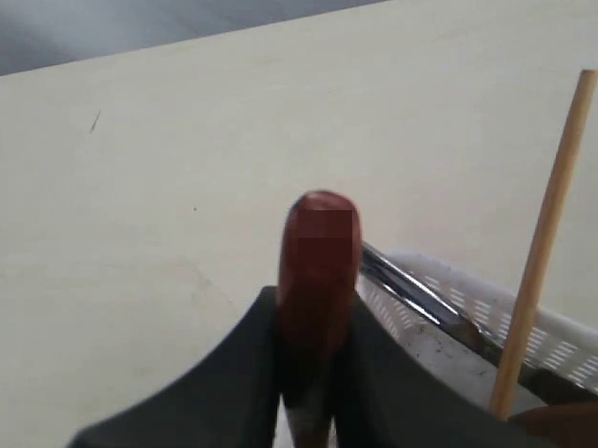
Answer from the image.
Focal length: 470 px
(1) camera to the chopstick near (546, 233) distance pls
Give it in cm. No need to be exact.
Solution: 25 cm
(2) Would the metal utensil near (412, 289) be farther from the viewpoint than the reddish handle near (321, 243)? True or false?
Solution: true
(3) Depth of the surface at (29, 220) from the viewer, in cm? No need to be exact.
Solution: 36 cm
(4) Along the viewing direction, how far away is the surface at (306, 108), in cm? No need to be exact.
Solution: 32 cm
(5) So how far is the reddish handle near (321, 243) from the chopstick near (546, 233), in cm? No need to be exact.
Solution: 21 cm
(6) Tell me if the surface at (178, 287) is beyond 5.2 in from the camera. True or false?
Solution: true
